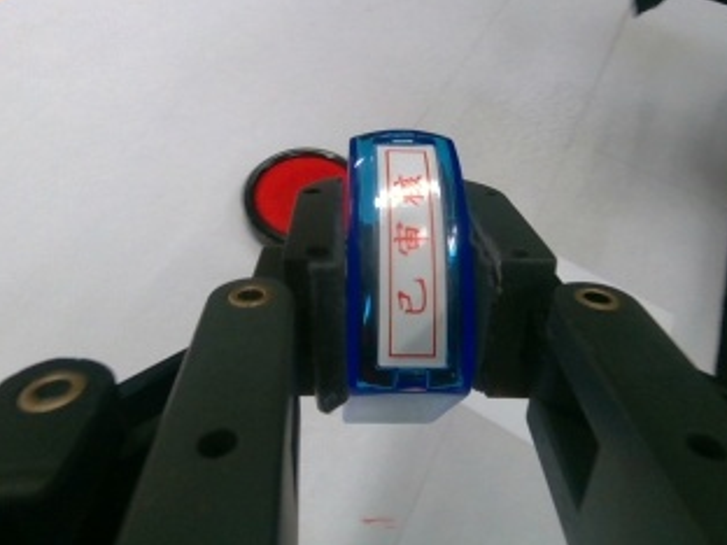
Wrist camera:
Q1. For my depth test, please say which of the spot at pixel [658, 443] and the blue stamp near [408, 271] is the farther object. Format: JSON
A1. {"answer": "blue stamp near [408, 271]"}

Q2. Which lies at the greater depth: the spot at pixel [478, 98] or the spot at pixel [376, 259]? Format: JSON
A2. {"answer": "spot at pixel [478, 98]"}

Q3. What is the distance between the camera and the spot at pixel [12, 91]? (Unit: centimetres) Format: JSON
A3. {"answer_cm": 30.0}

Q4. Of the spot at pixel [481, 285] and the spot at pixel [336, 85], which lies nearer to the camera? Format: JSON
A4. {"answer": "spot at pixel [481, 285]"}

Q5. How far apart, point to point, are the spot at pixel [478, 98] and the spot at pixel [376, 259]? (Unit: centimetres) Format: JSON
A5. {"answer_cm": 28.6}

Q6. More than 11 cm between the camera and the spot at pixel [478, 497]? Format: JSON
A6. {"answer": true}

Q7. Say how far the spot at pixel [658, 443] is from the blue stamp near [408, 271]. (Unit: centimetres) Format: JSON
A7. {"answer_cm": 5.0}

